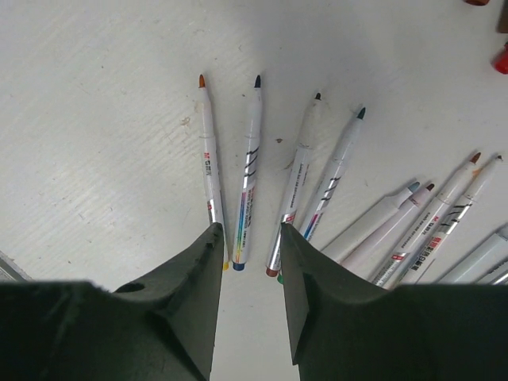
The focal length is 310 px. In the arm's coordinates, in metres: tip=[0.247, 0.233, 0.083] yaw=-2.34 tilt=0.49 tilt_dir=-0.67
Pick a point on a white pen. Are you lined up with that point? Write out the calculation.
White pen: at (255, 110)
Where the gripper would land: (257, 184)
Gap right in the image ≈ -0.001 m
Gap up in the image ≈ 0.047 m
Image right, in the arm's axes = (cos(yaw), sin(yaw)) = (cos(-2.34), sin(-2.34)) = (-0.696, -0.718)
Image up, in the arm's axes = (-sin(yaw), cos(yaw)) = (0.718, -0.696)
Move = gap right × image right + gap up × image up = -0.001 × (-0.696, -0.718) + 0.047 × (0.718, -0.696) = (0.034, -0.032) m
New position = tip + move = (0.247, 0.233) + (0.034, -0.032) = (0.281, 0.201) m
Length of the move = √(0.034² + (-0.032)²) = 0.047 m
Lined up (within 0.02 m)? 0.047 ≥ 0.02, so no
